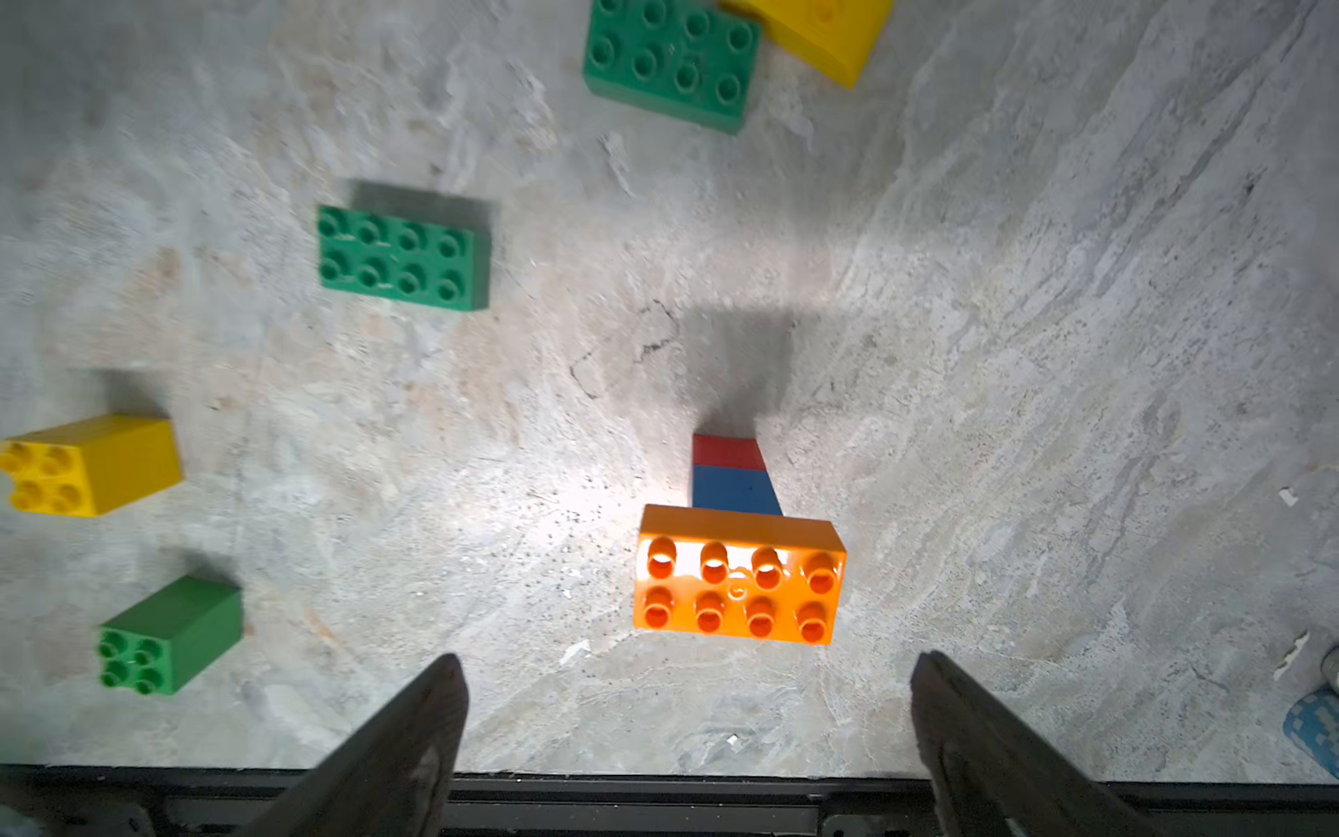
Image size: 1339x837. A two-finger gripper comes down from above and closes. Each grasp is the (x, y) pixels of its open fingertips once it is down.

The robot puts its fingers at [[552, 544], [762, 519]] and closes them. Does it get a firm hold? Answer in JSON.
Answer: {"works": false, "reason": "finger_hits_object"}

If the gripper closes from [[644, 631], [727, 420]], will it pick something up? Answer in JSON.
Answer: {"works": true}

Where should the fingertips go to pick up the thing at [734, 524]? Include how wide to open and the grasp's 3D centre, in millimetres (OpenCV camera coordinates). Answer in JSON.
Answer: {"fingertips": [[625, 589], [849, 499]], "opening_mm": 87, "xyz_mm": [19, 45, 170]}

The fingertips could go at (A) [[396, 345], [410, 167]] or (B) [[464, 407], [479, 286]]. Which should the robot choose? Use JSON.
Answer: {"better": "A", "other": "finger_hits_object"}

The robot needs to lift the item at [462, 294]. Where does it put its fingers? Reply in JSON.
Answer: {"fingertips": [[414, 325], [416, 192]]}

